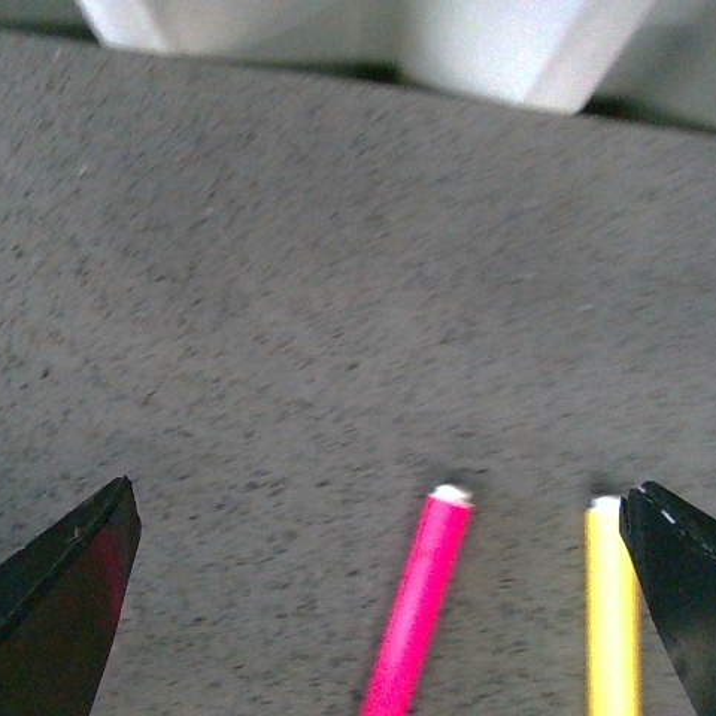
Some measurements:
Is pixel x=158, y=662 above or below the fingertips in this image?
below
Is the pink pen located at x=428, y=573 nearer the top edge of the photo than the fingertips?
no
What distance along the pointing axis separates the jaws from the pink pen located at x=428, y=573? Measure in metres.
0.067 m
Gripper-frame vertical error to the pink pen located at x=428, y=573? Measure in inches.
down by 3.8 in
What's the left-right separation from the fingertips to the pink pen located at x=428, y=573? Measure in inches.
right by 1.2 in
